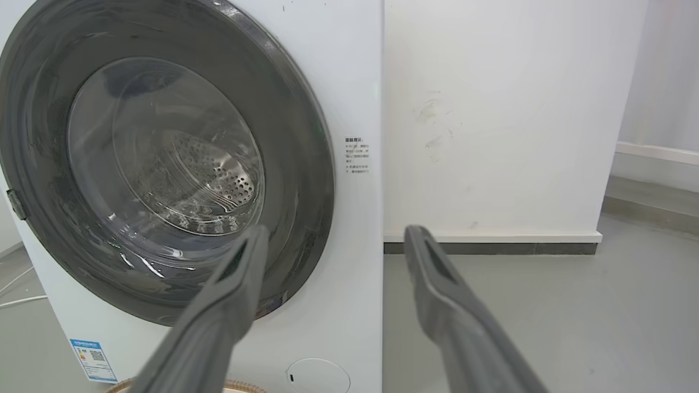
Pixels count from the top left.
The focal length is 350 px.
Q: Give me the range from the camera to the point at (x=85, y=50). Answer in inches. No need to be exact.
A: 16
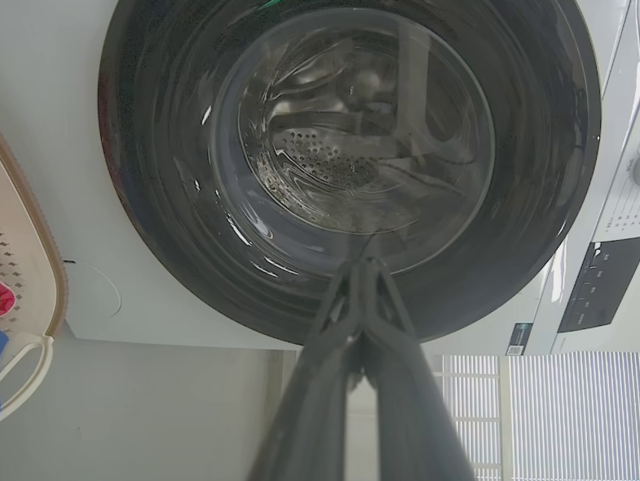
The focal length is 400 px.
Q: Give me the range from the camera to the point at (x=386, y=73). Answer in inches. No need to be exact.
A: 16
